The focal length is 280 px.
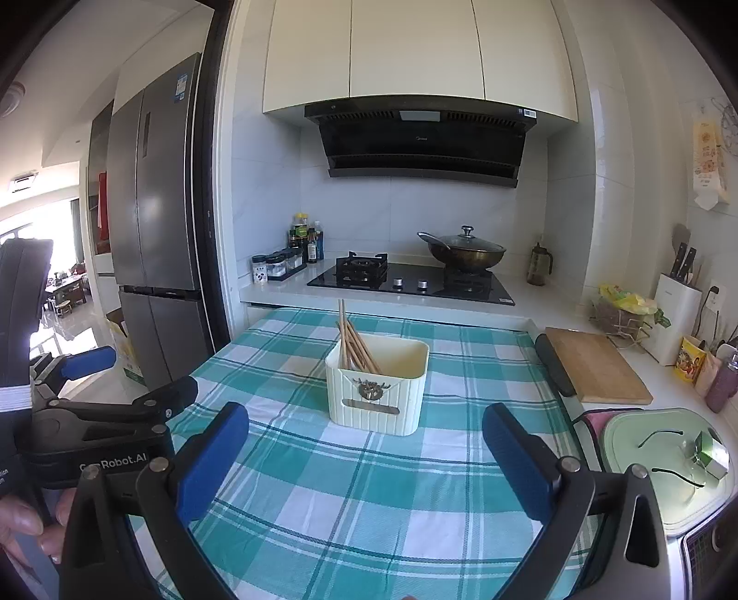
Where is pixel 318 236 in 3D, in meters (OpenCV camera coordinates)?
(-0.231, -0.421, 1.380)

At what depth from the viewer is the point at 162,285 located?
106.0 cm

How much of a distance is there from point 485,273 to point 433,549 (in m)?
0.967

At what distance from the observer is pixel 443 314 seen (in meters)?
0.854

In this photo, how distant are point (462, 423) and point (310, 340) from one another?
0.461 meters

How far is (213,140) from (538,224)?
1445 millimetres

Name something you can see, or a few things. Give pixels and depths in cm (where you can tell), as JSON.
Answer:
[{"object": "cream ribbed utensil box", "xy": [377, 387], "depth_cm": 42.6}, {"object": "teal checked tablecloth", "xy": [351, 489], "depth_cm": 35.7}, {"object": "pale green lid", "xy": [664, 462]}]

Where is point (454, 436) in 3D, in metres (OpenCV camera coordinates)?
(0.158, 0.207, 0.452)

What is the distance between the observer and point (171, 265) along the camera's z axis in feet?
3.265

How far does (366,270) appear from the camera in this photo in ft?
3.698

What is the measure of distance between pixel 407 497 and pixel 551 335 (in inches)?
22.11

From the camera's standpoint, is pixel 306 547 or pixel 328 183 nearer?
pixel 306 547

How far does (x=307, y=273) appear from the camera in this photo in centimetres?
121.7

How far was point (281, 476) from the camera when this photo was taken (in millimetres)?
374

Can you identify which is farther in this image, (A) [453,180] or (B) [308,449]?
(A) [453,180]

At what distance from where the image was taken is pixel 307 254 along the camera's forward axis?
1.377m

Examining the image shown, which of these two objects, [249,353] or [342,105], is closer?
[249,353]

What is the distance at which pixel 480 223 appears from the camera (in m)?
1.239
